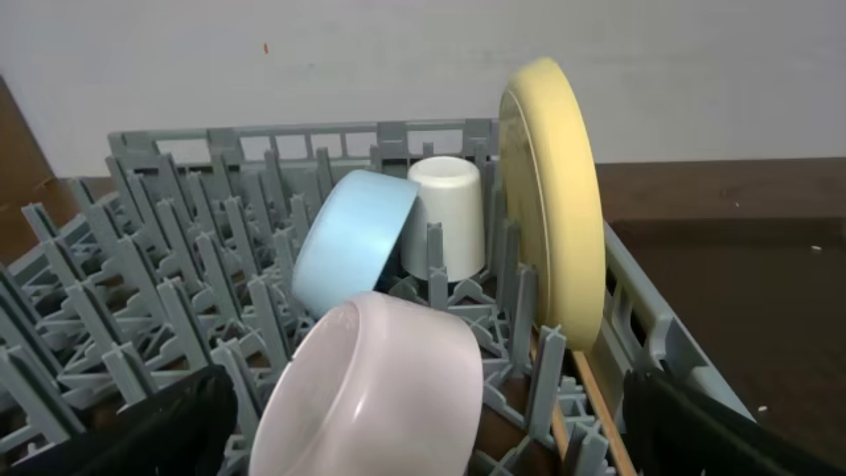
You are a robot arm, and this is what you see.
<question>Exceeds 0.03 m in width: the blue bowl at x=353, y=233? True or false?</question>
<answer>True</answer>
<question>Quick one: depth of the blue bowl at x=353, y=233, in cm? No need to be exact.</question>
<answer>I'd say 25 cm.</answer>
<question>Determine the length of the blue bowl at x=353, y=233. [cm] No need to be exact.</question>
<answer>around 10 cm</answer>
